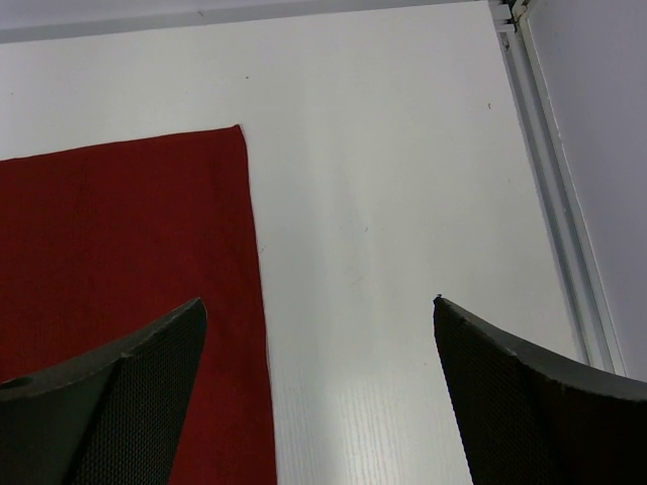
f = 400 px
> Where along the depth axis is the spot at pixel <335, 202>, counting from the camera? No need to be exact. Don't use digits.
forty-one centimetres
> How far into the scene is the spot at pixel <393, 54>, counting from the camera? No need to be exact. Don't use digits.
forty-five centimetres
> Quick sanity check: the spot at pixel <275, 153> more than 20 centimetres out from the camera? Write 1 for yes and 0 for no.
1
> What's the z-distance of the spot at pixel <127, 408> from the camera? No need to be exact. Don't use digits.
nine centimetres
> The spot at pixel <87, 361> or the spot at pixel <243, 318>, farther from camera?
the spot at pixel <243, 318>
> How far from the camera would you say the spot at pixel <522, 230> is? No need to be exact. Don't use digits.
forty centimetres
